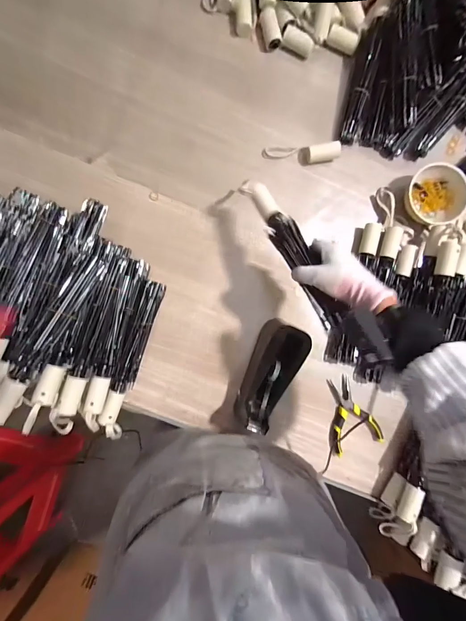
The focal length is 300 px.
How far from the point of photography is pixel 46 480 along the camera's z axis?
3.334 ft

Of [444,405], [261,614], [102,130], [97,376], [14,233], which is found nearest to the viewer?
[261,614]

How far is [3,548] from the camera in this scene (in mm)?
885

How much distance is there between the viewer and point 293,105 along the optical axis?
63.9 cm

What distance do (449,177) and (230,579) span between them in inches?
28.95

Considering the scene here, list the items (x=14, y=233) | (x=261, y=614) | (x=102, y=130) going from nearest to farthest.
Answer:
1. (x=261, y=614)
2. (x=14, y=233)
3. (x=102, y=130)

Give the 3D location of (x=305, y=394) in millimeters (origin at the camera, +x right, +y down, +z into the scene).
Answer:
(149, 172, 626)

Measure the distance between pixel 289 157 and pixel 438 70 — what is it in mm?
289

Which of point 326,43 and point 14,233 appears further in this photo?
point 326,43

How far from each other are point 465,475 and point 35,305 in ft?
1.861

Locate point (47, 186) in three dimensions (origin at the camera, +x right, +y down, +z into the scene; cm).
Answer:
(-33.6, -22.6, 55.1)

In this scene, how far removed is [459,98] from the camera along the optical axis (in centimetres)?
58.1

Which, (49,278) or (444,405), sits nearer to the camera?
(444,405)

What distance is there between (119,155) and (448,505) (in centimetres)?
71.0

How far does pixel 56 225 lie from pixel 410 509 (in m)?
0.777

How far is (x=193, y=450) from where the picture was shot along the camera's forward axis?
16.64 inches

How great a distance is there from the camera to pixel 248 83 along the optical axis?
64.5cm

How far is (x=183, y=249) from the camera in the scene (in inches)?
23.86

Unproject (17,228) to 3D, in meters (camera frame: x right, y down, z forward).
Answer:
(-0.312, -0.118, 0.439)

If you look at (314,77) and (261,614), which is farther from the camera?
(314,77)

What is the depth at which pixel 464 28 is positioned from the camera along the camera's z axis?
1.715ft

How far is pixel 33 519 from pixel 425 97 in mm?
1573

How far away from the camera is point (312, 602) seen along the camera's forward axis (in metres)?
0.170
